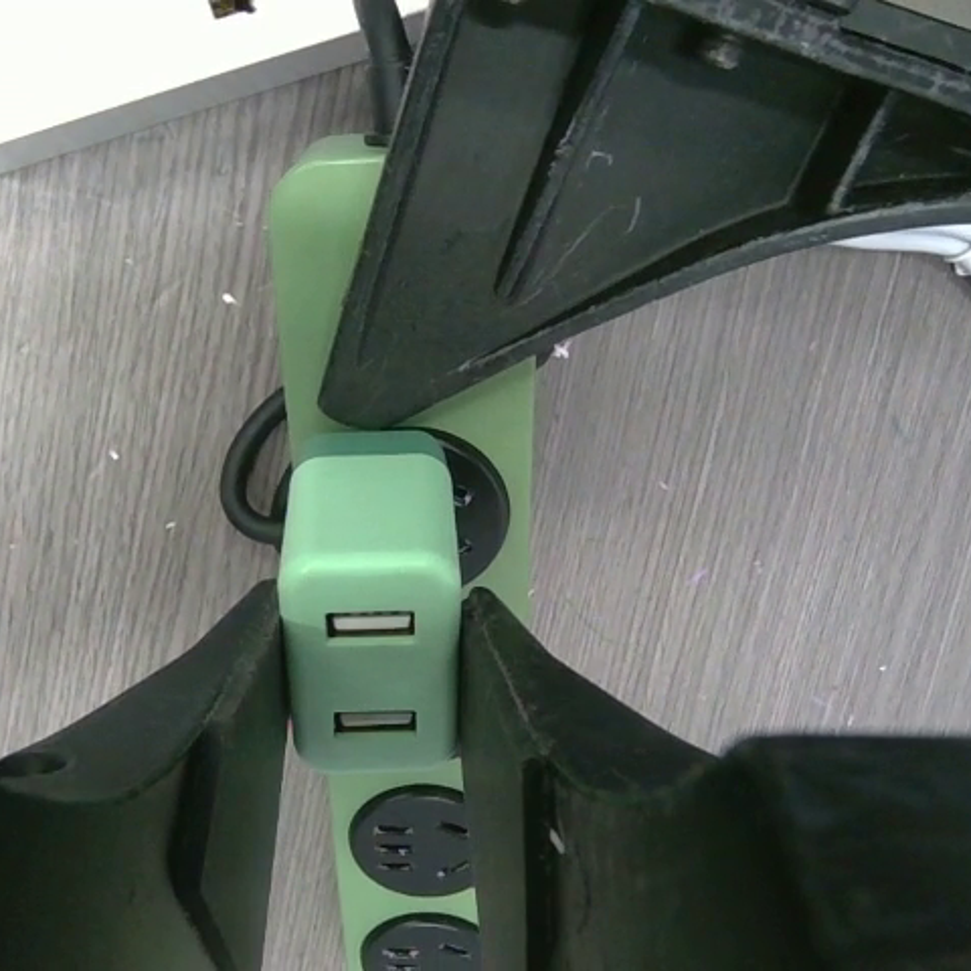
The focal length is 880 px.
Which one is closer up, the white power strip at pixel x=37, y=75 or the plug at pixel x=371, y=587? The plug.
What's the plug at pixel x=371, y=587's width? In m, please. Around 0.025 meters.
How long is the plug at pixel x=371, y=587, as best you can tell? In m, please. Around 0.057 meters.
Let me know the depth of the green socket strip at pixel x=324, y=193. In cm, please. Around 14.3 centimeters.
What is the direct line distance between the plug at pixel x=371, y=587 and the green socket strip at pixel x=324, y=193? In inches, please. Around 2.6 inches.
